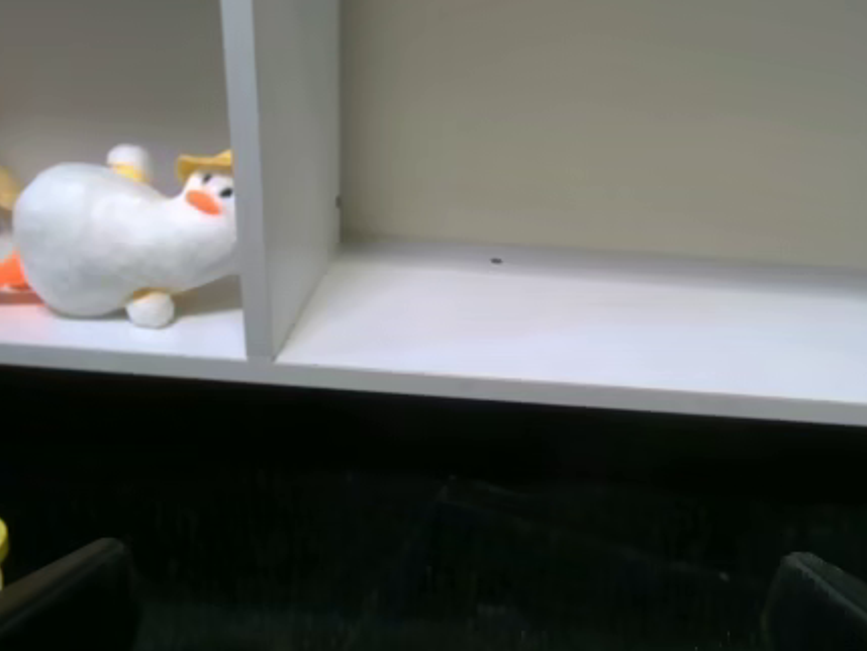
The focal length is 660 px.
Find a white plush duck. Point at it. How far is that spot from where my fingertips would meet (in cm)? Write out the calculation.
Where the fingertips would meet: at (455, 557), depth ≈ 9.9 cm
White plush duck: at (122, 245), depth ≈ 30.7 cm
Ahead = object depth − fingertip depth = 30.7 − 9.9 = 20.8 cm
Right of the fingertips ≈ -15.5 cm
Down from the fingertips ≈ -8.1 cm
Straight-line distance = √(ahead² + right² + down²) = √(20.8² + (-15.5)² + (-8.1)²) = 27.2 cm
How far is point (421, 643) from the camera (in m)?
0.28
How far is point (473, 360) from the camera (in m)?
0.32
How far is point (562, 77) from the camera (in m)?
0.43
